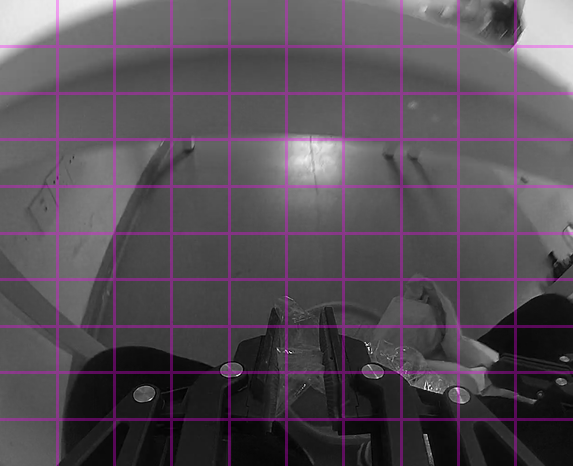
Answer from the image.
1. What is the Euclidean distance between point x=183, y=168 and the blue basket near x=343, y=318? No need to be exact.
1020 mm
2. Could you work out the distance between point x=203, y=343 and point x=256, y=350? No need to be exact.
I get 714 mm.
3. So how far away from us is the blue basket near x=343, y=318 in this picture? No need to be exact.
Estimated at 530 mm.
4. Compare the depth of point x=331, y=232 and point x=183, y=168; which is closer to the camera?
Point x=331, y=232, it seems.
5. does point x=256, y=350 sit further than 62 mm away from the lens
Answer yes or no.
yes
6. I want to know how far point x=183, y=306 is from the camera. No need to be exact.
The camera is 783 mm from point x=183, y=306.
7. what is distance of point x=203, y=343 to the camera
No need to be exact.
Estimated at 712 mm.
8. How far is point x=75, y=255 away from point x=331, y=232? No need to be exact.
Estimated: 851 mm.
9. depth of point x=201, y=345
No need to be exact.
Around 706 mm.
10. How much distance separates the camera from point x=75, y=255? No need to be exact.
Estimated at 655 mm.
